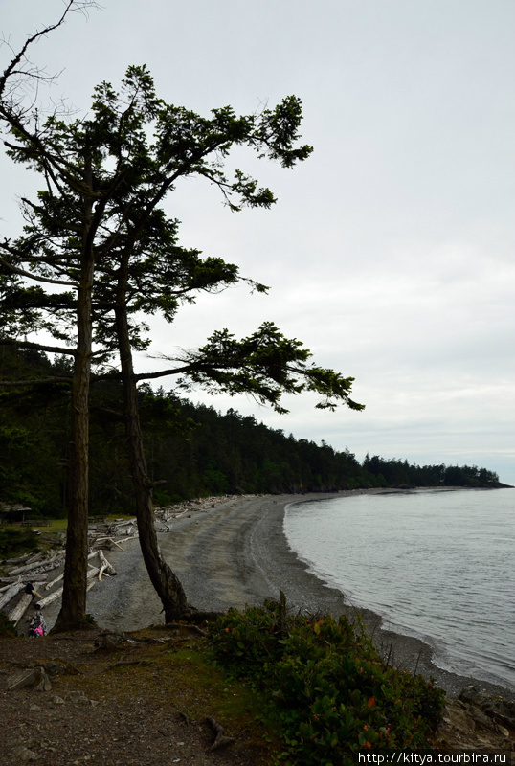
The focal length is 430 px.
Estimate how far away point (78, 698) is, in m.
5.359
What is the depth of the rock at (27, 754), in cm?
414.5
